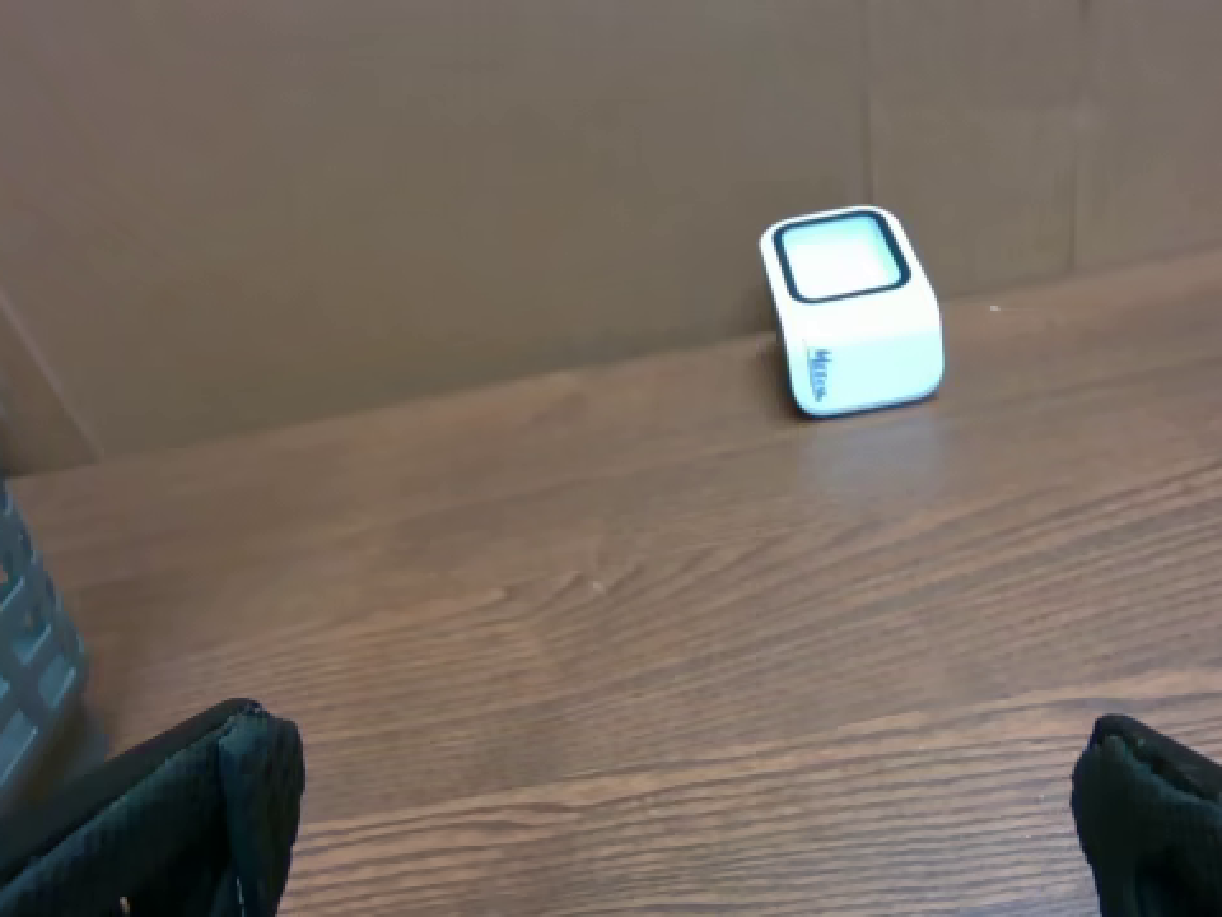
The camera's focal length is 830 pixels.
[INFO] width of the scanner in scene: 9 cm.
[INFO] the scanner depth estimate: 47 cm.
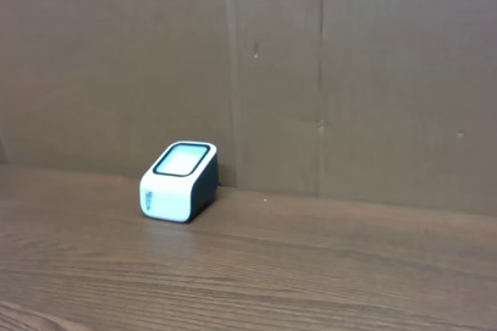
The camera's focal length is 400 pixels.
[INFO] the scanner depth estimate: 57 cm.
